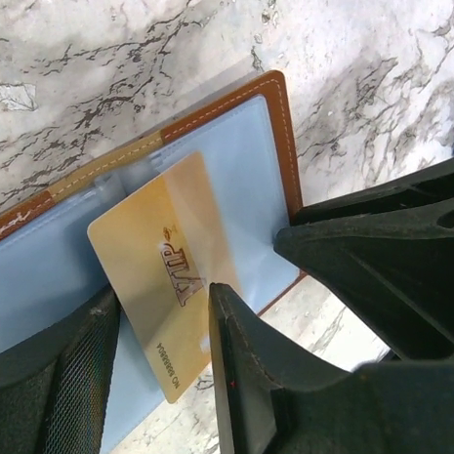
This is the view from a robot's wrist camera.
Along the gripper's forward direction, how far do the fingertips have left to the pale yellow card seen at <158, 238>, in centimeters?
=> 1.2 cm.
